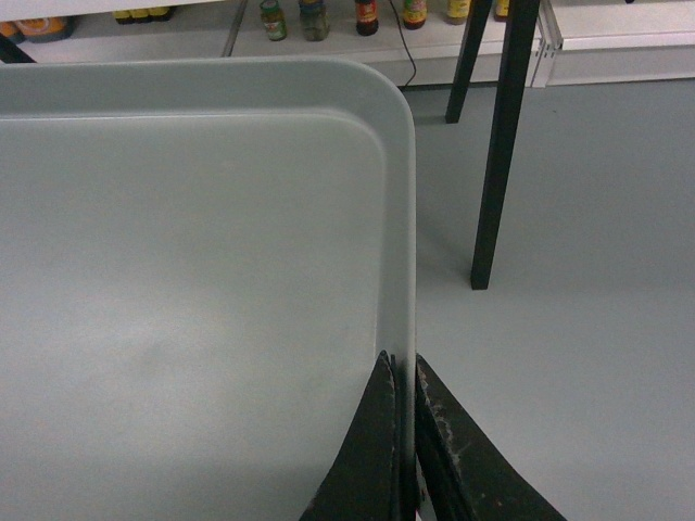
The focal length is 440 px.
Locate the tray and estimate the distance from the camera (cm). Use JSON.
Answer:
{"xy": [197, 282], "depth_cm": 12.0}

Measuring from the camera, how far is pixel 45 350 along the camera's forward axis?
11.2 cm

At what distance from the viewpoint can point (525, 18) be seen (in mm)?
629

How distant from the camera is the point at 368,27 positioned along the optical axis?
4.127ft

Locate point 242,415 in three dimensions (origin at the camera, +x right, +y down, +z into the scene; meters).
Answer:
(-0.027, 0.035, 0.103)

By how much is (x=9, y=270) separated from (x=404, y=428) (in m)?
0.120

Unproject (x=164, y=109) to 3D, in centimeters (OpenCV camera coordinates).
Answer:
(-6.5, -5.4, 14.8)

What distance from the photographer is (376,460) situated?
0.216 ft

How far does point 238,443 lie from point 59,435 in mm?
43

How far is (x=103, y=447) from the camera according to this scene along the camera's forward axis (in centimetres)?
10.0

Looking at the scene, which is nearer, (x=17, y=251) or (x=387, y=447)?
(x=387, y=447)

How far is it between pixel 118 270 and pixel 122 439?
1.84 inches

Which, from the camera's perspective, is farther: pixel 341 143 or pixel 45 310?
pixel 341 143

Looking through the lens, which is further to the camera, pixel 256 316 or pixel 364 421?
pixel 256 316

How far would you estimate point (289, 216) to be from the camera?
0.131m

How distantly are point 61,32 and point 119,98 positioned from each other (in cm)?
168.0

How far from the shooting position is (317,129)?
0.472ft

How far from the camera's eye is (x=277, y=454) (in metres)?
0.098
